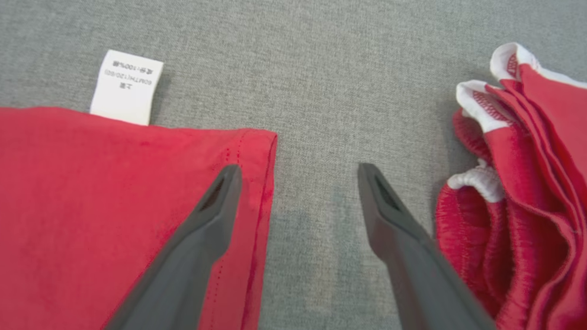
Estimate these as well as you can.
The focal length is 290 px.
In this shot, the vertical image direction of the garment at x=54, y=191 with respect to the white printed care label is down.
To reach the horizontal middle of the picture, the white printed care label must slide right.
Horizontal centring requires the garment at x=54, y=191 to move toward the right.
